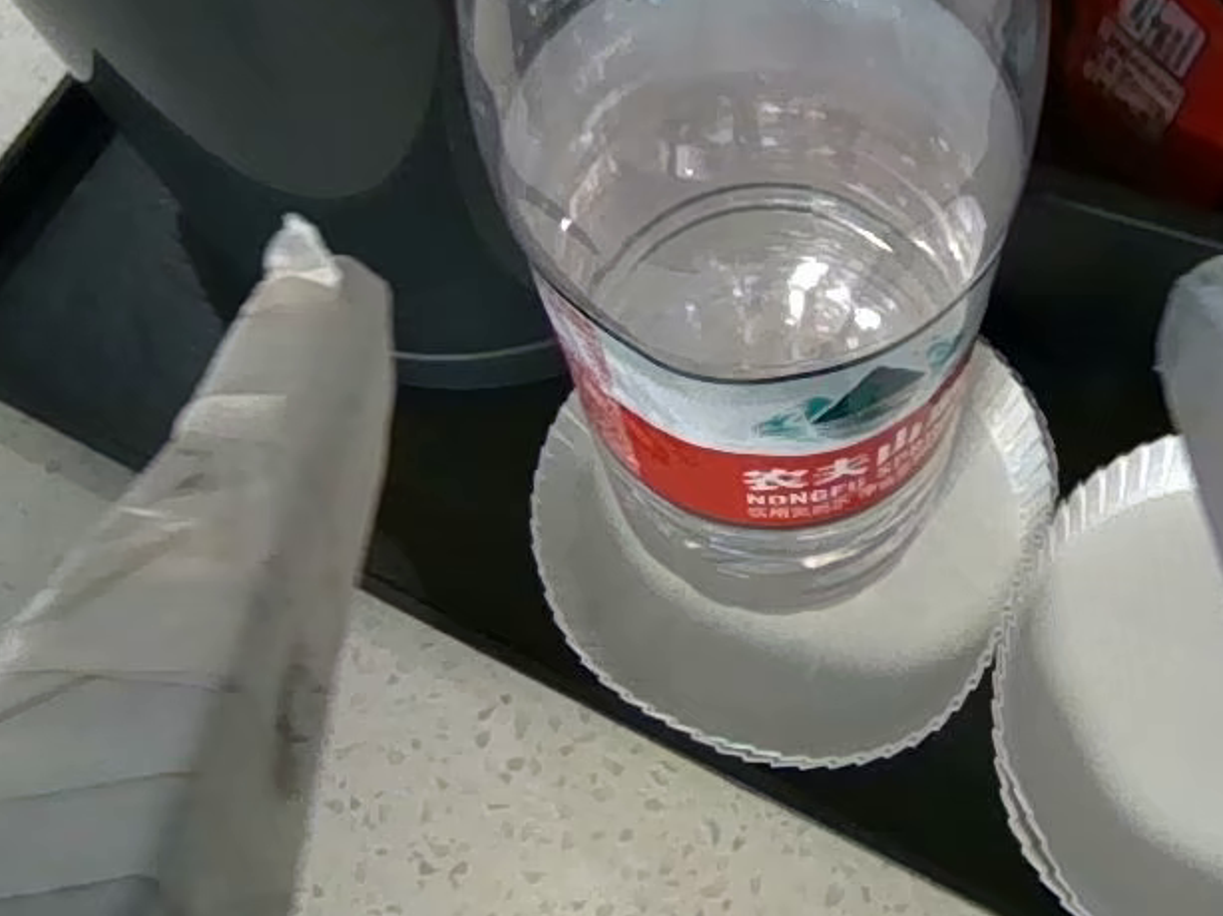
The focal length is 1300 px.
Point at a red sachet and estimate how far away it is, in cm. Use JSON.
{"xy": [1178, 54], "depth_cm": 23.0}
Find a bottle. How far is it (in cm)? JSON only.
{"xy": [753, 18], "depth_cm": 11.7}
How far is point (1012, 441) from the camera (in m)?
0.25
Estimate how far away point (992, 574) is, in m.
0.24
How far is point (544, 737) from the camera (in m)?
0.26
